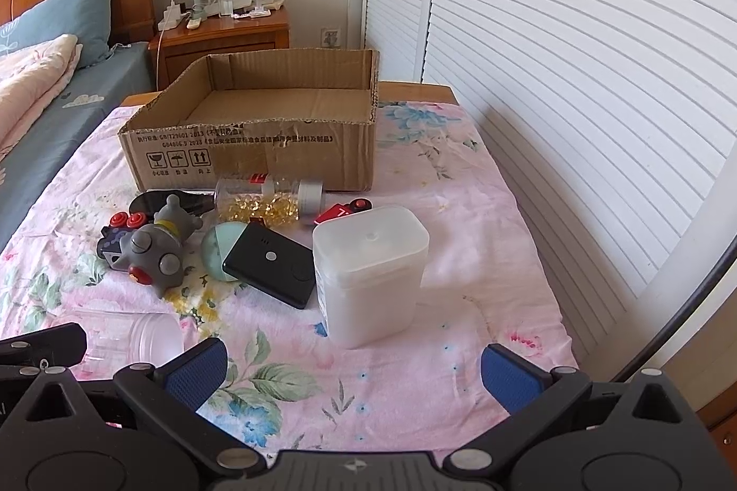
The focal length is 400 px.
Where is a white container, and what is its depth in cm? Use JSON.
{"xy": [370, 256], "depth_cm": 21.9}
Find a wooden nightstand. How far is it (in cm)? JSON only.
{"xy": [216, 36], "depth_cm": 107.7}
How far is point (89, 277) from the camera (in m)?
0.302
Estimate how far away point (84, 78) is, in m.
0.908
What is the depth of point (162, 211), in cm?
30.3
